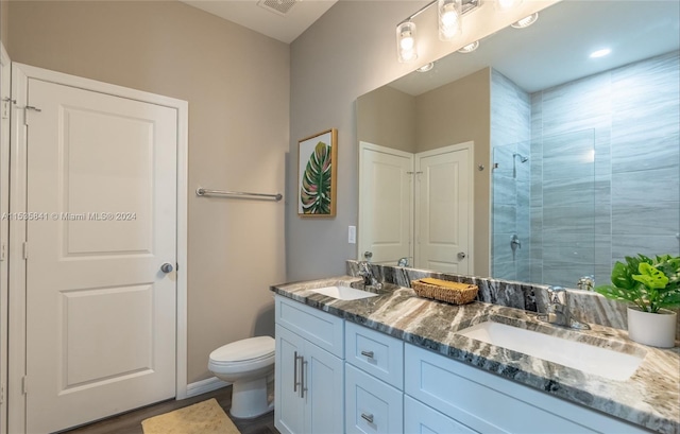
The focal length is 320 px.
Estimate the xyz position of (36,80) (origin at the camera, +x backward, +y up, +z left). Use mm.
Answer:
(-1767, 765, 1692)

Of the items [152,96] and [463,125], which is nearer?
[463,125]

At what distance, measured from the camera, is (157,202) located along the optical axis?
7.06 feet

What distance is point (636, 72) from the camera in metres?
1.03

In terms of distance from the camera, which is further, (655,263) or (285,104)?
(285,104)

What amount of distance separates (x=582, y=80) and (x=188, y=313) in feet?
8.38

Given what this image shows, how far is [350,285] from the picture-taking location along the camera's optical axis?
1.84 meters

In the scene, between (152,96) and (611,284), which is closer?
(611,284)

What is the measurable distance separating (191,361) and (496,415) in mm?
2138

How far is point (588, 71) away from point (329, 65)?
64.3 inches

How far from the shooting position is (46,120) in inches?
70.8

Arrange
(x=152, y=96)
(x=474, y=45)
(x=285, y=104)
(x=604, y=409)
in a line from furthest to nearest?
(x=285, y=104), (x=152, y=96), (x=474, y=45), (x=604, y=409)

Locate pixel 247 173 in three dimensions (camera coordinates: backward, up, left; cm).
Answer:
(-252, 35, 74)

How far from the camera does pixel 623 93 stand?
41.6 inches

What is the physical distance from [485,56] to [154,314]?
8.10 feet

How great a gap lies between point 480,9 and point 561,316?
4.43 feet

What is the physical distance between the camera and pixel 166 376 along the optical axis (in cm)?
218

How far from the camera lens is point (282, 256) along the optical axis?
2.72 m

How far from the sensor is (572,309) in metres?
1.14

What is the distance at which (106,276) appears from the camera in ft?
6.52

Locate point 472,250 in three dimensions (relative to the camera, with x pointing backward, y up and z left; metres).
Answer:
(-1.48, -0.16, -0.62)

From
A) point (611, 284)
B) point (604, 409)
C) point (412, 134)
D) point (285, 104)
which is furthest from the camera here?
point (285, 104)

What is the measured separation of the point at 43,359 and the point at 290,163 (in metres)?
2.02
